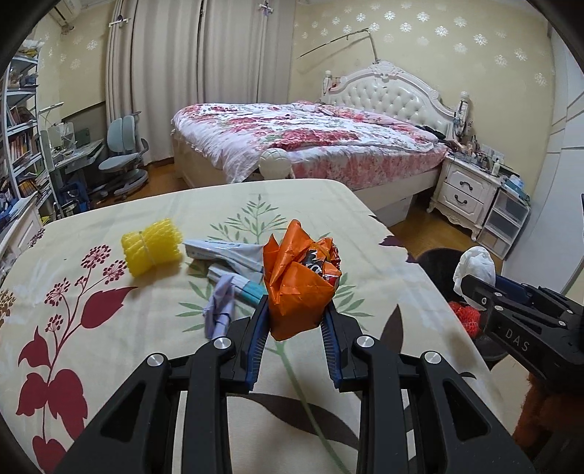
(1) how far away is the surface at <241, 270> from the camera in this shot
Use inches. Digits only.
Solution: 8.6
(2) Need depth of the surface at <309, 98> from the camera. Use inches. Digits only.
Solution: 112.6
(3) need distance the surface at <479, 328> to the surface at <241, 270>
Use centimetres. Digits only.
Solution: 44.9
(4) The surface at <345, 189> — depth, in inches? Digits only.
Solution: 17.0
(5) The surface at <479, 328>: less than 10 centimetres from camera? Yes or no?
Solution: no
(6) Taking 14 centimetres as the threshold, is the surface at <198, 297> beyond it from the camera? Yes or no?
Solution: yes
